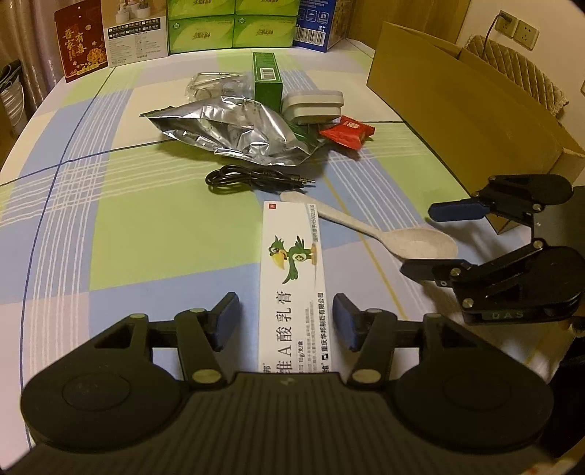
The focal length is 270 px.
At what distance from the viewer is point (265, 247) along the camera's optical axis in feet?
0.532

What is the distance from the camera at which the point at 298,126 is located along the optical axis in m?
0.252

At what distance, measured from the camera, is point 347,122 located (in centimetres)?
29.0

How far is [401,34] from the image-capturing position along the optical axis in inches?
11.41

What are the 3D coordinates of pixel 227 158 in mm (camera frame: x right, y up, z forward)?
(-58, 73, 255)

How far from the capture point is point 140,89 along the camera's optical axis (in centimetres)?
33.0

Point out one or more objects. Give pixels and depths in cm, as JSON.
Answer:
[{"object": "worktop", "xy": [110, 227], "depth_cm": 19.2}, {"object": "white ointment box", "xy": [293, 278], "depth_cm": 15.0}, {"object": "cardboard box", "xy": [457, 95], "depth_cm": 24.5}]

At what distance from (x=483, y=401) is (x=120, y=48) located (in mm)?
627

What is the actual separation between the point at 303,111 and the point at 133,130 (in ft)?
0.649

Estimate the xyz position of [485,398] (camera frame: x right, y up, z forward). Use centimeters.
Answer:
(4.6, -3.9, 4.2)

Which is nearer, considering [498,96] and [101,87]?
[498,96]

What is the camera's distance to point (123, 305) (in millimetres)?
156

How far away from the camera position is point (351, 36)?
62.3 cm

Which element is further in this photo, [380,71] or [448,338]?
[380,71]

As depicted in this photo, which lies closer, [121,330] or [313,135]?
[121,330]

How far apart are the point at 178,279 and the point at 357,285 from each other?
0.126m

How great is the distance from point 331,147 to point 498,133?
189 mm

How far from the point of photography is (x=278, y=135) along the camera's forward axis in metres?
0.232
